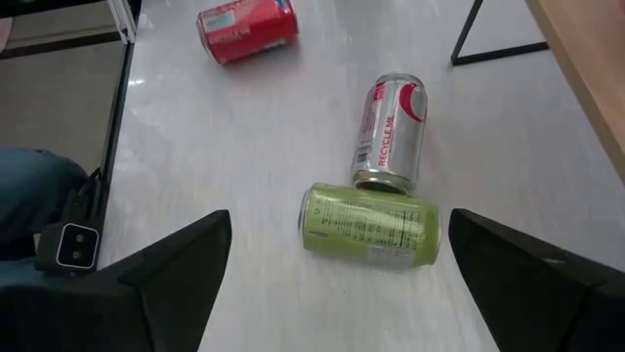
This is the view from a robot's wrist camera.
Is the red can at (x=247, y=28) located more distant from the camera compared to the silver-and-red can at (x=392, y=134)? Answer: Yes.
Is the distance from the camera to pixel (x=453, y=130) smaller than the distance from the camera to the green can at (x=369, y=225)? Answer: No.
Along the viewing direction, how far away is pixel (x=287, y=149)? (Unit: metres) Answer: Around 0.381 m.
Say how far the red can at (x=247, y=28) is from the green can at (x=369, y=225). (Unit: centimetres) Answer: Around 27.8 cm.
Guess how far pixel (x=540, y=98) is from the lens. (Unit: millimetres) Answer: Around 363 mm.
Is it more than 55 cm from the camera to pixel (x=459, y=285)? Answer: No.
